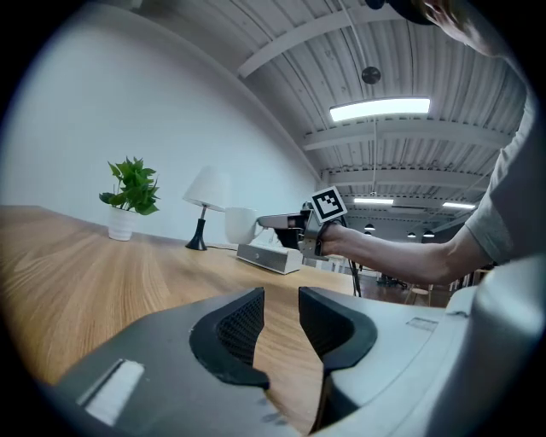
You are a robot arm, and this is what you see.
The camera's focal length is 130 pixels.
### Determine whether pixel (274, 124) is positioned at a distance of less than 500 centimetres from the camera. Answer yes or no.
yes

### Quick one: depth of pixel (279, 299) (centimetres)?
23.7

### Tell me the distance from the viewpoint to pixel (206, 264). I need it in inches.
13.9

